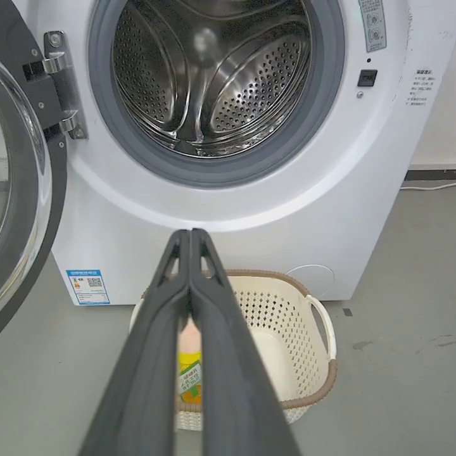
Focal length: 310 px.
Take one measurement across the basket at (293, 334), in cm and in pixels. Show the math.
True size ~ 22.7 cm
Edges: (268, 271), (320, 399)
Size in the image = sqrt((320 - 268)**2 + (399 - 271)**2) = 138 px
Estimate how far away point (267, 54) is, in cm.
69.6
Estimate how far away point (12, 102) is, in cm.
25.4
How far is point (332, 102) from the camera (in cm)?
43.0
